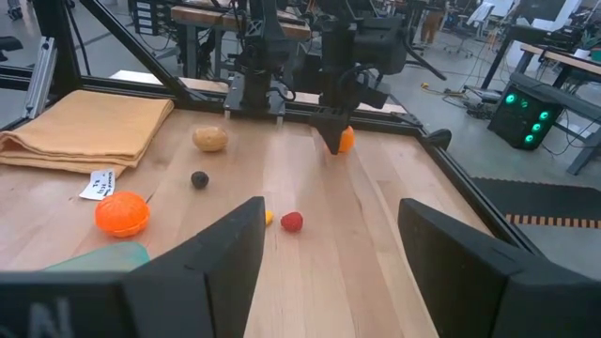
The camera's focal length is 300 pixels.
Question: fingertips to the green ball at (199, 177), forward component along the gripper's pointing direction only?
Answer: 285 mm.

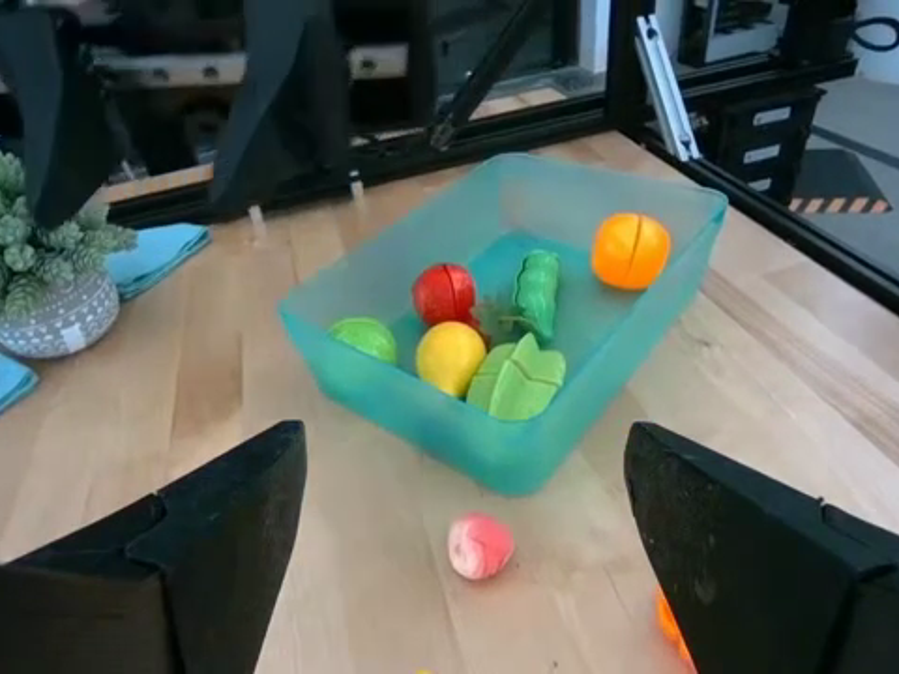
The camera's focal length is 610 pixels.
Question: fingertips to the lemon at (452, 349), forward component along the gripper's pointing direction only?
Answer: 242 mm.

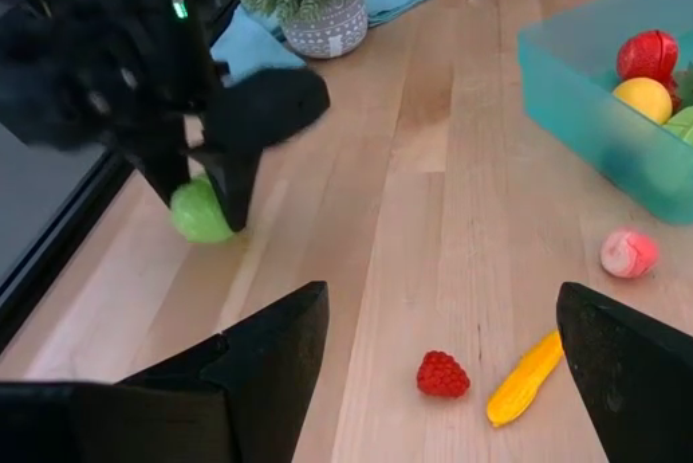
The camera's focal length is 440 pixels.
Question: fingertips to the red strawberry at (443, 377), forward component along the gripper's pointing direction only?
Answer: 84 mm.

